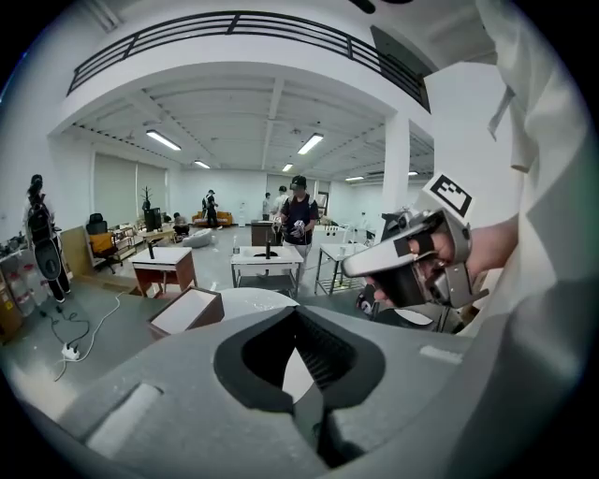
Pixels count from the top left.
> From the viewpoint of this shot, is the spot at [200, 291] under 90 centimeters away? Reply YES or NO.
YES
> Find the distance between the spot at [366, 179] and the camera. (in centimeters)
520.4
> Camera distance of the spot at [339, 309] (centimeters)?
143.0
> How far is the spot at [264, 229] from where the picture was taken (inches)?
136.6
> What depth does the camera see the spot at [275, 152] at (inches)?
161.7
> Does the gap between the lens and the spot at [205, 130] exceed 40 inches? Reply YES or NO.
YES
